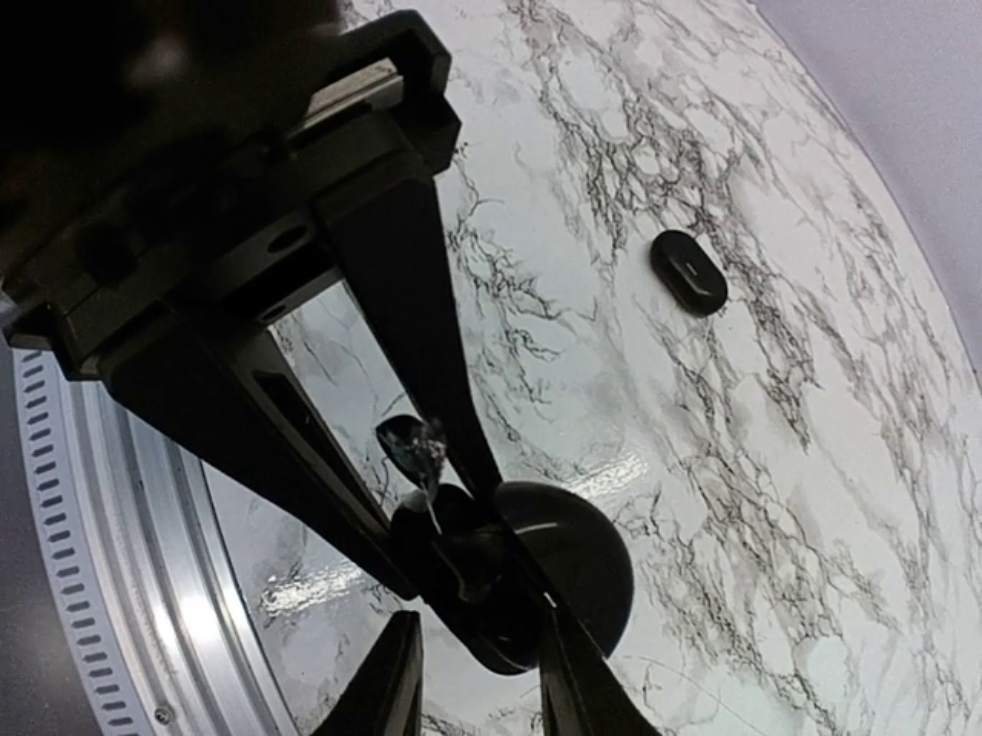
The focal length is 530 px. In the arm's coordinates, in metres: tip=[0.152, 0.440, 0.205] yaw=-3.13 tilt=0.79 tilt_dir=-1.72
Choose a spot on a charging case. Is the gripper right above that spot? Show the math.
Charging case: pixel (689, 273)
Where the gripper would land: (480, 628)
Error right in the picture: about 0.174 m
Error up in the picture: about 0.184 m
Picture right, in the arm's axes = (cos(yaw), sin(yaw)) = (cos(-3.13), sin(-3.13)) = (-1.000, -0.012)
Picture up, in the arm's axes = (-sin(yaw), cos(yaw)) = (0.012, -1.000)
Move = error right * picture right + error up * picture up = 0.174 * (-1.000, -0.012) + 0.184 * (0.012, -1.000) = (-0.172, -0.186) m
Goal = tip + move = (0.152, 0.440) + (-0.172, -0.186) = (-0.020, 0.254) m
Distance to move = sqrt((-0.172)^2 + (-0.186)^2) = 0.253 m
Lined up (within 0.02 m)? 0.253 >= 0.02, so no
